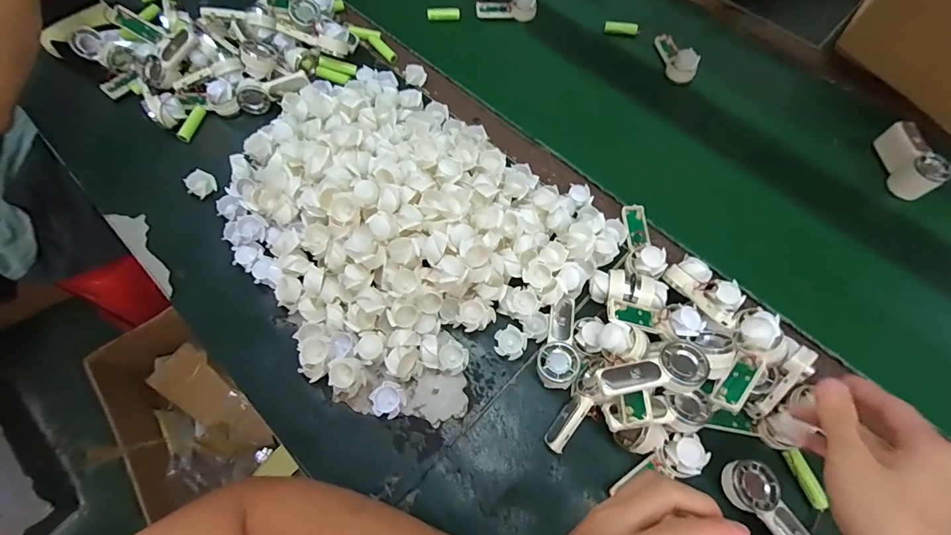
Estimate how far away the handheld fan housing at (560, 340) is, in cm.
42.0
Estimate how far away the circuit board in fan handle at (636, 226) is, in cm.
48.4
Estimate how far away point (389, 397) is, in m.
0.400
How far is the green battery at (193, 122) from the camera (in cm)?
55.0
